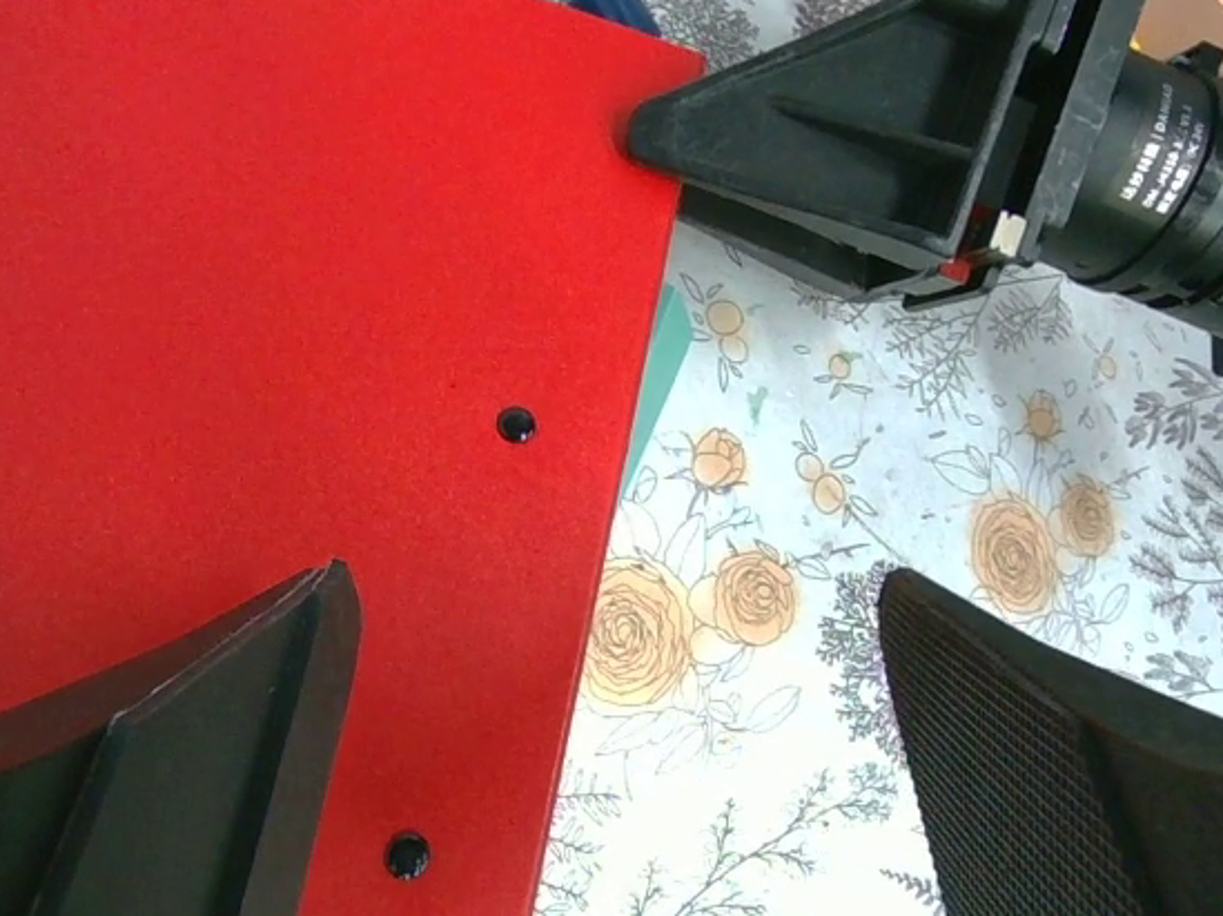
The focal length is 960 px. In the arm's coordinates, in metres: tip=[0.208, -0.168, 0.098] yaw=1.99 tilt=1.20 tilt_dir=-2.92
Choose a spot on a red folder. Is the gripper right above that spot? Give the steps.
Red folder: pixel (172, 212)
Where the gripper would land: (501, 613)
Offset right in the image ≈ -0.070 m
Offset up in the image ≈ 0.078 m
Image right, in the arm's axes = (cos(yaw), sin(yaw)) = (cos(1.99), sin(1.99)) = (-0.407, 0.913)
Image up, in the arm's axes = (-sin(yaw), cos(yaw)) = (-0.913, -0.407)
Move = offset right * image right + offset up * image up = -0.070 * (-0.407, 0.913) + 0.078 * (-0.913, -0.407) = (-0.043, -0.096) m
Goal = tip + move = (0.208, -0.168) + (-0.043, -0.096) = (0.165, -0.264) m
Distance to move = sqrt((-0.043)^2 + (-0.096)^2) = 0.105 m
Lined up (within 0.02 m)? 0.105 >= 0.02, so no
